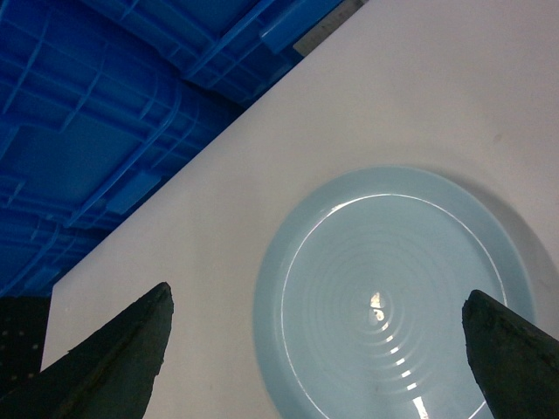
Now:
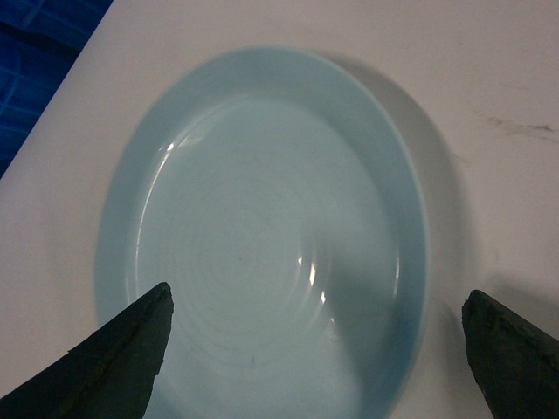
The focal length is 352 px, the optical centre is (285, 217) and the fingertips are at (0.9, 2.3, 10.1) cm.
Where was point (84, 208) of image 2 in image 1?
[234, 234]
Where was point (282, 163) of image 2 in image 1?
[418, 251]
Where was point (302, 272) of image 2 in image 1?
[426, 334]
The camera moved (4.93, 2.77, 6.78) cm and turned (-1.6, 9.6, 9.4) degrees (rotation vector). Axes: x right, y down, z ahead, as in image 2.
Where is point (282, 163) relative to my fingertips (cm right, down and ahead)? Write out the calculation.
Match in image 1: (418, 251)
Lens distortion: small
Without the rotation = (418, 251) rotated by (1.6, -9.6, -9.4) degrees = (357, 223)
Disparity in x = 357 - 282 = 75 px
Pixels from centre = 357 - 285 = 72 px
Depth = (focal length × move right - pixels from centre × move ahead) / disparity = (352 × 4.93 - 72 × 6.78) / 75 = (1735.36 - 488.16) / 75 = 1247.2 / 75 = 16.6 cm
Right of the camera = (x - centre x) × depth / focal length = (282 - 285) × 16.6 / 352 = -0.1 cm
Down from the camera = (y - centre y) × depth / focal length = (163 - 217) × 16.6 / 352 = -2.5 cm
Offset = (right, down, depth) - fingertips = (-0.1, -2.5, 16.6) - (0.9, 2.3, 10.1) = (-1.0, -4.8, 6.5) cm
If I closed now, would that point be between the fingertips? no
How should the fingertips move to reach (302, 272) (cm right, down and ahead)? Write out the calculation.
Match in image 1: (426, 334)
Lens distortion: small
Without the rotation = (426, 334) rotated by (1.6, -9.6, -9.4) degrees = (376, 299)
Disparity in x = 376 - 302 = 74 px
Pixels from centre = 376 - 285 = 91 px
Depth = (focal length × move right - pixels from centre × move ahead) / disparity = (352 × 4.93 - 91 × 6.78) / 74 = (1735.36 - 616.98) / 74 = 1118.38 / 74 = 15.1 cm
Right of the camera = (x - centre x) × depth / focal length = (302 - 285) × 15.1 / 352 = 0.7 cm
Down from the camera = (y - centre y) × depth / focal length = (272 - 217) × 15.1 / 352 = 2.4 cm
Offset = (right, down, depth) - fingertips = (0.7, 2.4, 15.1) - (0.9, 2.3, 10.1) = (-0.2, 0.1, 5.0) cm
If I closed now, would that point be between the fingertips? no
